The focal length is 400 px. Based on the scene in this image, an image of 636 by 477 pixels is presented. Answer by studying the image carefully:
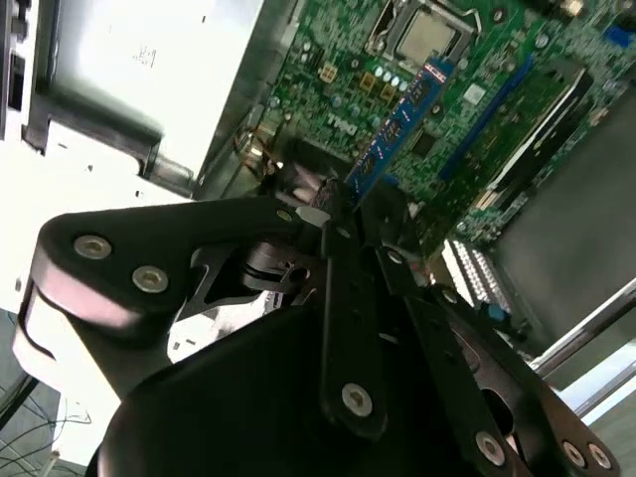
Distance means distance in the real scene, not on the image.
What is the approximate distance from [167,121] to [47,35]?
5.8 cm

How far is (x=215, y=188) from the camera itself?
0.773 feet

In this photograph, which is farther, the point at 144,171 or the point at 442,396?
the point at 144,171

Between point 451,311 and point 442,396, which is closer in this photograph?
point 442,396

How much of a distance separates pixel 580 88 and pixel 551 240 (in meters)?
0.126

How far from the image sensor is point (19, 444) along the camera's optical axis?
198.8 cm

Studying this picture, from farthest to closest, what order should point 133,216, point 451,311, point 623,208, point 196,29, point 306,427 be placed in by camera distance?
point 623,208 > point 196,29 > point 451,311 > point 133,216 > point 306,427

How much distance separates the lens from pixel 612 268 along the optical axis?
0.847ft

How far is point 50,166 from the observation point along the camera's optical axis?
19.2 cm

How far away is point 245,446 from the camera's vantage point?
5.8 cm

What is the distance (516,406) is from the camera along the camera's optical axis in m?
0.095

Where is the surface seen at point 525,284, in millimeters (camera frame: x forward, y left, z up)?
(325, -173, -41)

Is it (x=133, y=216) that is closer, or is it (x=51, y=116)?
(x=133, y=216)

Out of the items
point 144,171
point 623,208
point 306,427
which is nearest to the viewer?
point 306,427

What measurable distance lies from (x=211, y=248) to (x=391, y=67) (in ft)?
0.847

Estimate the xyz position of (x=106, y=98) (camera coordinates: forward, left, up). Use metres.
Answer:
(0.186, 0.100, 0.065)

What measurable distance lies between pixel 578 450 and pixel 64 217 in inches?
4.60

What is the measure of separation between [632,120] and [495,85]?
0.101 metres

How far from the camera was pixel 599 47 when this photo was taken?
0.286m

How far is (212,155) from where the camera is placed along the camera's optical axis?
0.218 metres

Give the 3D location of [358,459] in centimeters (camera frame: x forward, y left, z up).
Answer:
(6.3, -0.7, -3.6)

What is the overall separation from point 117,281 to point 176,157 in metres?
0.142

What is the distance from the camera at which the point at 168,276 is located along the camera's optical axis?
78 mm
